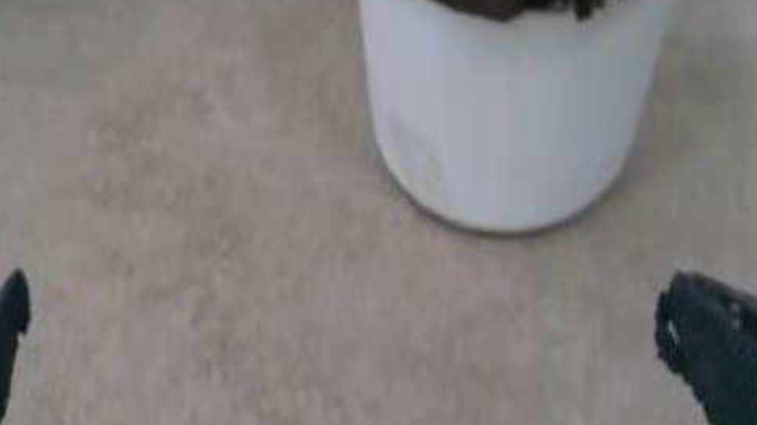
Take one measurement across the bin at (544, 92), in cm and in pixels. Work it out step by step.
Physical size ≈ 19.6 cm
Edge pixels: (367, 91), (649, 94)
Size in pixels = √((649 - 367)² + (94 - 91)²) = 282 px
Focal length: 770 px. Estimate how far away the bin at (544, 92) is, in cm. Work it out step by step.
Distance = focal length · physical size / size in pixels = 770 · 19.6 / 282 = 53.5 cm
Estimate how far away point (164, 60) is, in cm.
75.7
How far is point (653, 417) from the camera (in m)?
0.479
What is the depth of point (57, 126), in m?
0.726
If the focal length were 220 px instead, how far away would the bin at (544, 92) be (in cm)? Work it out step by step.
Distance = focal length · physical size / size in pixels = 220 · 19.6 / 282 = 15.3 cm
